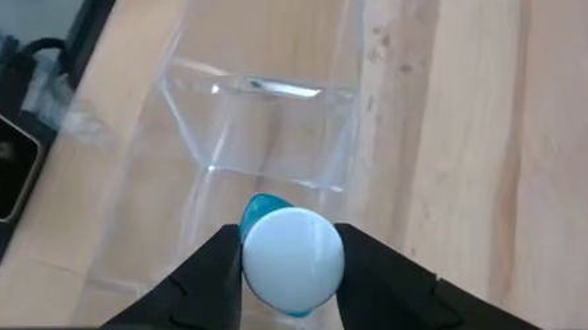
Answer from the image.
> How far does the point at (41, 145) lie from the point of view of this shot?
Around 200 mm.
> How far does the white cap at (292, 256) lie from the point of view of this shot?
Around 92 mm.
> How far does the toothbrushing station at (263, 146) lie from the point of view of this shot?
Around 215 mm.
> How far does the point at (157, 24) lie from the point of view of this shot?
Around 239 mm.
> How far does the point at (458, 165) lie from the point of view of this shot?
Around 215 mm.
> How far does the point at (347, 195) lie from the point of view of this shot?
Around 208 mm.
